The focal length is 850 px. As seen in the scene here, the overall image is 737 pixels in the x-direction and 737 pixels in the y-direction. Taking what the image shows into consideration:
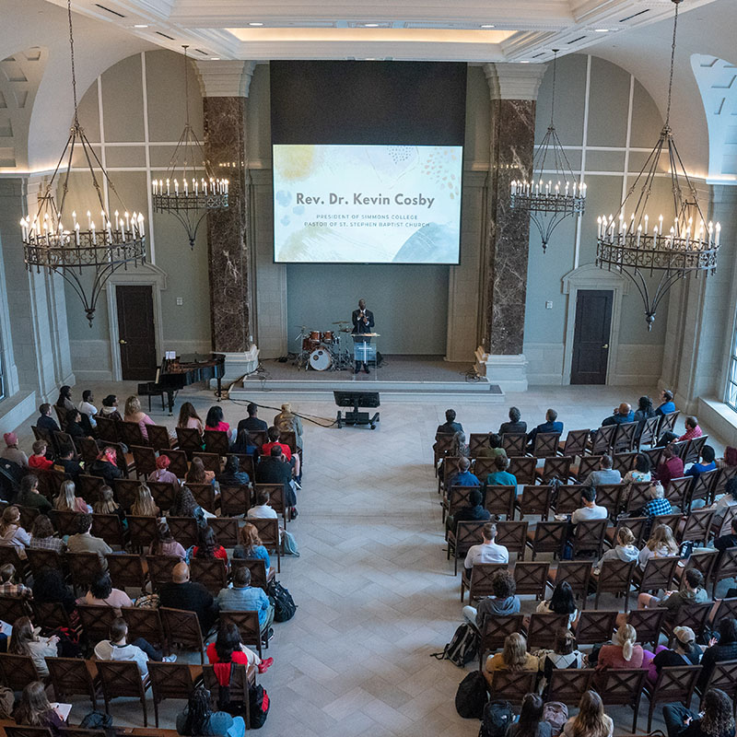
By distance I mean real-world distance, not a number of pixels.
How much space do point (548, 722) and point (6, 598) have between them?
16.6 feet

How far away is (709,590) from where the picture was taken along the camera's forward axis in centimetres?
1005

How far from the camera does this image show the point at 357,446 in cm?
1459

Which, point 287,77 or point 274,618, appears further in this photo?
point 287,77

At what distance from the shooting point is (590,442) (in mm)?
13375

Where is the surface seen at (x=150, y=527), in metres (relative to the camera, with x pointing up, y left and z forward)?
(-1.85, 2.53, 9.87)

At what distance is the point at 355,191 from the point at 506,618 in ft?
37.3

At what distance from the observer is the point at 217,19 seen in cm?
1076

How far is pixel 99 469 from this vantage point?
11.2 m

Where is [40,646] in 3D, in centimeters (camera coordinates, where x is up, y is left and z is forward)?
(-243, 287, 742)

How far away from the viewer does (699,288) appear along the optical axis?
53.0ft

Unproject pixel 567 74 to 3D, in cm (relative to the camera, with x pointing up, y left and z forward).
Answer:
(592, -399, 1708)

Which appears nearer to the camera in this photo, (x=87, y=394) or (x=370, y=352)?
(x=87, y=394)

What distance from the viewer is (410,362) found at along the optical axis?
18766mm

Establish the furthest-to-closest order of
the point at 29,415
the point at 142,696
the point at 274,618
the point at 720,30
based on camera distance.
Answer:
the point at 29,415, the point at 720,30, the point at 274,618, the point at 142,696

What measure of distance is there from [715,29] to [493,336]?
7.63 m

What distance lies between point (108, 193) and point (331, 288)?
513 centimetres

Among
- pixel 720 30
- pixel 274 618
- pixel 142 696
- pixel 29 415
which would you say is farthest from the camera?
pixel 29 415

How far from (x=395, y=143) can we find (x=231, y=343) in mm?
5333

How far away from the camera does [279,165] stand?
17.4m

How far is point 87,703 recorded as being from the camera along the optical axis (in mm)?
7844

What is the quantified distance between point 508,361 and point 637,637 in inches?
397
